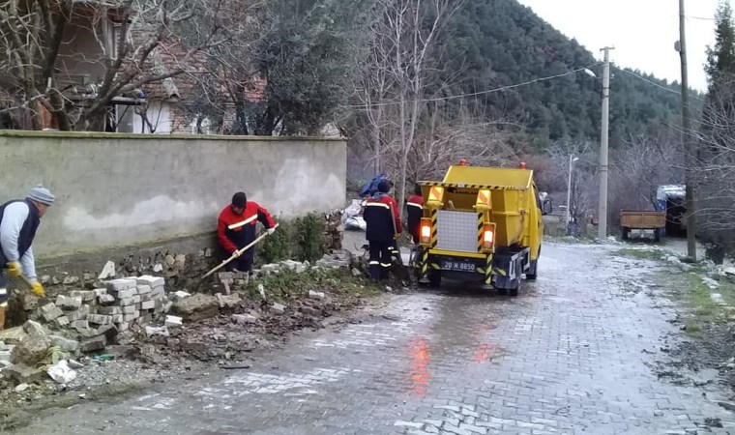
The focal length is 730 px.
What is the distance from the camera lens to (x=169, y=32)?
34.9ft

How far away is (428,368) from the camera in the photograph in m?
7.46

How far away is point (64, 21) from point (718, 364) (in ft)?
30.7

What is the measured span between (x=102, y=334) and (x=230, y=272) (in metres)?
3.01

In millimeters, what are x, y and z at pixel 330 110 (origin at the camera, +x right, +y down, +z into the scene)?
(-693, -1988, 13633)

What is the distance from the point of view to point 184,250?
32.6 feet

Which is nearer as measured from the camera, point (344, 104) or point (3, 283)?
point (3, 283)

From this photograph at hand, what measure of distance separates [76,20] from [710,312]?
1269cm

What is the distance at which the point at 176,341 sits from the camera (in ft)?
24.9

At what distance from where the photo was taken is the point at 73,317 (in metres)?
7.22

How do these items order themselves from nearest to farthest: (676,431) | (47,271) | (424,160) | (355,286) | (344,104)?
(676,431), (47,271), (355,286), (344,104), (424,160)

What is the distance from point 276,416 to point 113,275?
12.1ft

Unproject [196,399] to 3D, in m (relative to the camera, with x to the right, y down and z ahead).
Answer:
(-1.42, 1.52, 6.11)

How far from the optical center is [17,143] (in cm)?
727

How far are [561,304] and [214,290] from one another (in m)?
5.81

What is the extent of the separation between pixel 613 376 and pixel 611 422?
1.63 metres

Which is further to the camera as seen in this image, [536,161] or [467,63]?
[536,161]

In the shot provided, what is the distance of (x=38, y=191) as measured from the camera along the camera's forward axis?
6980mm

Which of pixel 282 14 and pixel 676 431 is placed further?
pixel 282 14

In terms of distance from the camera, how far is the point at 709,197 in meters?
18.0

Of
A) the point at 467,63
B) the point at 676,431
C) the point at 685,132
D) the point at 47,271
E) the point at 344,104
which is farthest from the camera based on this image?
the point at 467,63

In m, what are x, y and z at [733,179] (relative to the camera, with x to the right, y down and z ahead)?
(8.18, -0.85, 16.38)

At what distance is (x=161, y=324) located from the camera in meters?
8.15
